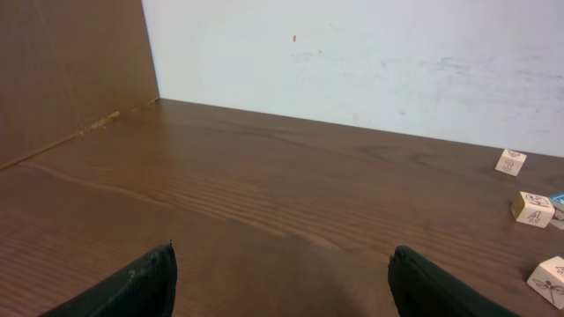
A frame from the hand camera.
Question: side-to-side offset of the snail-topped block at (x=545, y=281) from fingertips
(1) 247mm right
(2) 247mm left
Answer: (1)

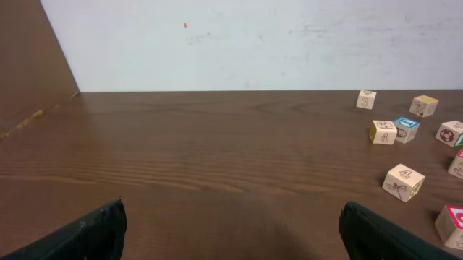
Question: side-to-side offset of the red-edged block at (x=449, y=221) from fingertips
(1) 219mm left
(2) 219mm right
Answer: (2)

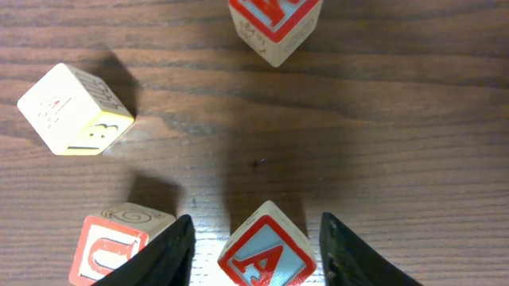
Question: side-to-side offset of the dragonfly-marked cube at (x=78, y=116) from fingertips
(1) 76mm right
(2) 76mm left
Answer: (2)

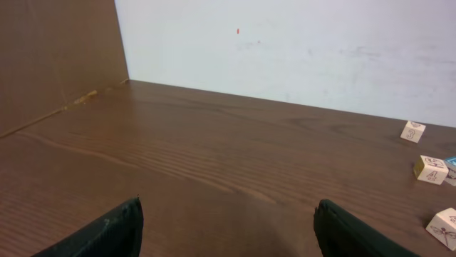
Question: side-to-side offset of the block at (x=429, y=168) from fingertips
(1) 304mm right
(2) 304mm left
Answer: (1)

